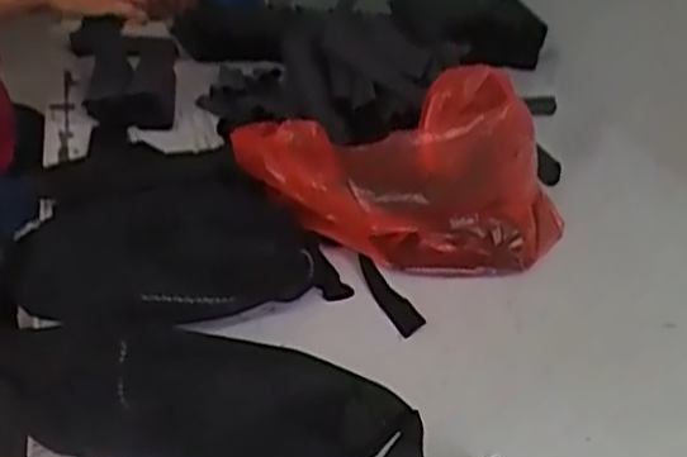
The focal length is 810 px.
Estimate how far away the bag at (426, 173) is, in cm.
84.7
